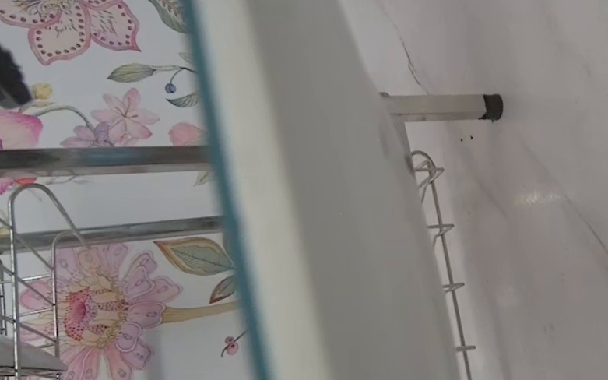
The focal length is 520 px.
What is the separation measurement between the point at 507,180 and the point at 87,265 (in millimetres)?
493

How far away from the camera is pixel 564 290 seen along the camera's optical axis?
0.902 ft

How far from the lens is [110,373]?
24.61 inches

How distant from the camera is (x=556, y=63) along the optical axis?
275 millimetres

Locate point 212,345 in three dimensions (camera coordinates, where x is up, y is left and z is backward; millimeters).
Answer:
(-169, 96, -649)

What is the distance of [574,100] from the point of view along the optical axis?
0.855 ft

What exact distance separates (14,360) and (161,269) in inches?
13.62

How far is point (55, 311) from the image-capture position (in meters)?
0.625

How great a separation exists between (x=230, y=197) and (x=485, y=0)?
0.339m

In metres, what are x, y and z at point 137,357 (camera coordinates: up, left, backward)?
(-0.172, 0.170, -0.634)

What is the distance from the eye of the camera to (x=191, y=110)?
73.1 centimetres

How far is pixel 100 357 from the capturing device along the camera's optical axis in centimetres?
63.0

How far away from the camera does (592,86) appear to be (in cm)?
24.7

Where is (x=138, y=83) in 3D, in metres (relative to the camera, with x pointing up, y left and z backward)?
(0.117, 0.186, -0.727)

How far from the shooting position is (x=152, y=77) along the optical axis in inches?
28.82
